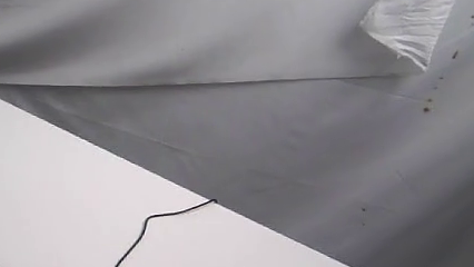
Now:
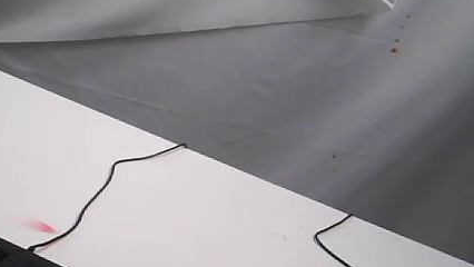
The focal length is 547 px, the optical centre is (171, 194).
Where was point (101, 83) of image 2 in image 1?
[138, 128]
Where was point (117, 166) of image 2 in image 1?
[149, 221]
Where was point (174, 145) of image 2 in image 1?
[205, 200]
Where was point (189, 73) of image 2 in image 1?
[223, 122]
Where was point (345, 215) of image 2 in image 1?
out of view
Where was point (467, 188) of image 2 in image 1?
out of view
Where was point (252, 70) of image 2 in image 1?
[284, 122]
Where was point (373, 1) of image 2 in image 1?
[406, 63]
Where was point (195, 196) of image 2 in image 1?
[222, 254]
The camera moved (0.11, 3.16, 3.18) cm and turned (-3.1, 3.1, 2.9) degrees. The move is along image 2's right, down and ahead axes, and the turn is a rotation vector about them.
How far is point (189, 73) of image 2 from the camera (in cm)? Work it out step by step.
Same point in image 1: (223, 122)
Lens distortion: small
Without the rotation = (223, 122) rotated by (3.1, -3.1, -2.9) degrees = (189, 90)
Disparity in y = 90 - 73 = 17 px
Pixels from centre = 90 - 194 = -104 px
Depth = (focal length * move down - pixels from centre * move ahead) / disparity = (547 * 3.16 - (-104) * 3.18) / 17 = (1728.52 - (-330.72)) / 17 = 2059.24 / 17 = 121.1 cm
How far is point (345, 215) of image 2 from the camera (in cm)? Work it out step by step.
Same point in image 1: out of view, so can't triangulate
Depth by eye ~ 67.8 cm
